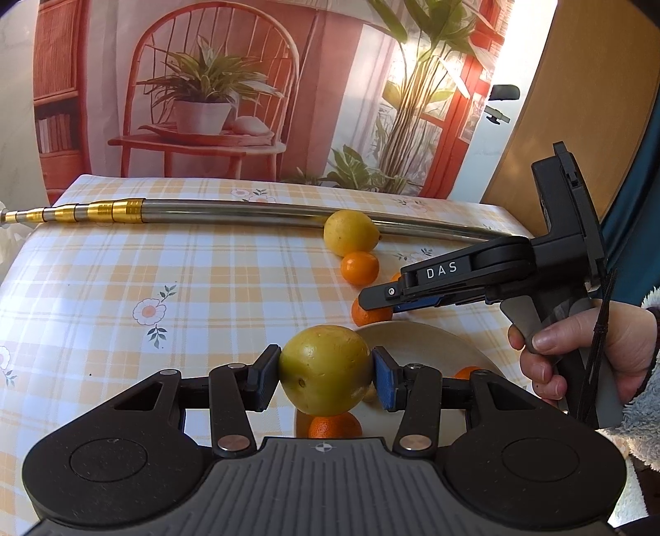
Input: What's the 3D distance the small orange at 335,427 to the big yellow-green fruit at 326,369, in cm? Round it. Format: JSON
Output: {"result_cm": 7}
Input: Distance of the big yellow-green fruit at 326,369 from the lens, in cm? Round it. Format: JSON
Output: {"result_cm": 12}
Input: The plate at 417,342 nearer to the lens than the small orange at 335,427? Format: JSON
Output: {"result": false}
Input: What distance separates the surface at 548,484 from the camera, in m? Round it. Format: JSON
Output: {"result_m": 0.04}
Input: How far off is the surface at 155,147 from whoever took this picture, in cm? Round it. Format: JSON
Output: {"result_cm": 64}
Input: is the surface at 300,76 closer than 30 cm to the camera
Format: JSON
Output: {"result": false}
